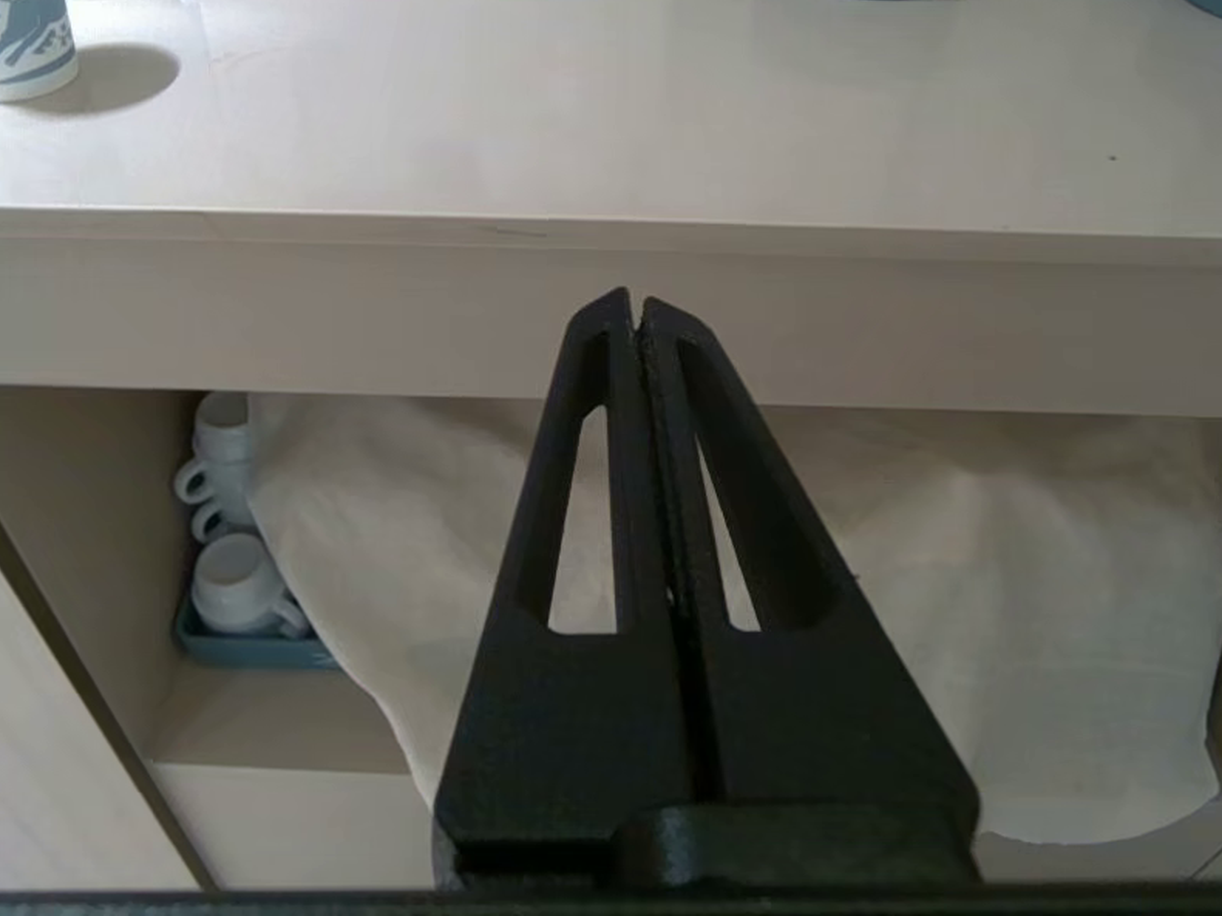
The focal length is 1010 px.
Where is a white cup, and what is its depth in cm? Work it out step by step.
Pixel: (243, 601)
Opposite edges: (210, 544), (261, 632)
Size in the image = √((261 − 210)² + (632 − 544)²) = 102 px
Actual size ≈ 7.7 cm
Distance from the camera = focal length × actual size / size in the image = 1010 × 7.7 / 102 = 76.2 cm
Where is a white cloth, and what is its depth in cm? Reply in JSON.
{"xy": [1025, 524], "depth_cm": 66.0}
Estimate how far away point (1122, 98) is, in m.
0.463
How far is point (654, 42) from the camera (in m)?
0.505
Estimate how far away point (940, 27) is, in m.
0.518
